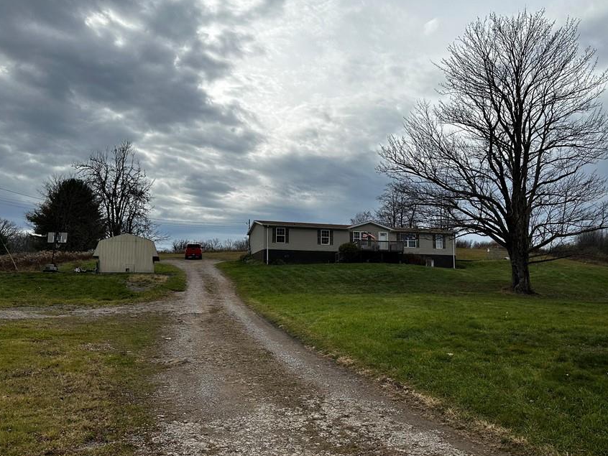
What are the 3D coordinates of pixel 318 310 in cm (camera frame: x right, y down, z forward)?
(51, 299, 1597)

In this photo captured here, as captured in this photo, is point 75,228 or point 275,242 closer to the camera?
point 275,242

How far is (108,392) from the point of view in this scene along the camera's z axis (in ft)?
23.0

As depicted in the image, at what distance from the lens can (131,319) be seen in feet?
52.0

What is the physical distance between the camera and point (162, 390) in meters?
7.35

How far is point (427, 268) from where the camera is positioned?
119 feet

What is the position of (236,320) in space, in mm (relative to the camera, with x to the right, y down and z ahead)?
(-2372, 3254, 15502)

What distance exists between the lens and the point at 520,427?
5.30 metres

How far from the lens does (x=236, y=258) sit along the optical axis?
4931 cm

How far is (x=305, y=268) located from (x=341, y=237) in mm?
10971

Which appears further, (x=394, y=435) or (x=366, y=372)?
(x=366, y=372)

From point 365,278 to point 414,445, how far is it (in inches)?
1021

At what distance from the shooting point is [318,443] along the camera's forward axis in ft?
16.5

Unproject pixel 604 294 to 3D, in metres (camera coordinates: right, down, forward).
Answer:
(19.17, 4.28, 28.22)

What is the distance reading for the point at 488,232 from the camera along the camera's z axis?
24.2 m

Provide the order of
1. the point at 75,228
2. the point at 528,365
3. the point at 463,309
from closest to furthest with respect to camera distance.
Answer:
the point at 528,365 < the point at 463,309 < the point at 75,228

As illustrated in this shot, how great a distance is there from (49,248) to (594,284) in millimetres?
54816

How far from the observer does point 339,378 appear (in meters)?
8.02

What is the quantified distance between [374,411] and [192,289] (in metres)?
20.1

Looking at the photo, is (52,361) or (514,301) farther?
(514,301)

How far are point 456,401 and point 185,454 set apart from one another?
150 inches

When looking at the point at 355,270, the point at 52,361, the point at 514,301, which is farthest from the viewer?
the point at 355,270

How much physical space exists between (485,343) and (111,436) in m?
7.24
